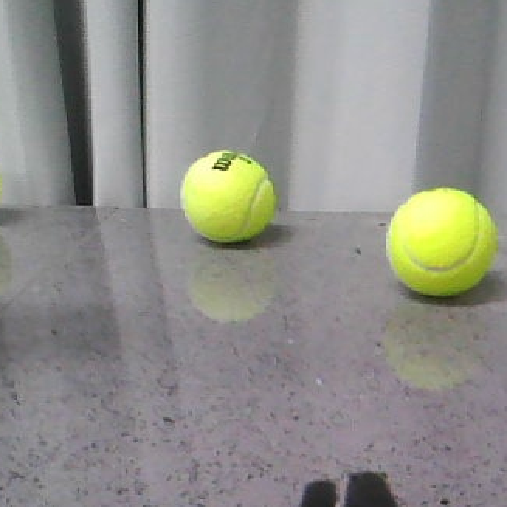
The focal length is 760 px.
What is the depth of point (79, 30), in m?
0.61
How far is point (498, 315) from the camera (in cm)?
44.9
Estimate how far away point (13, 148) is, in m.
0.63
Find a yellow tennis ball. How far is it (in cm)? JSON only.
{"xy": [439, 234], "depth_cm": 43.7}
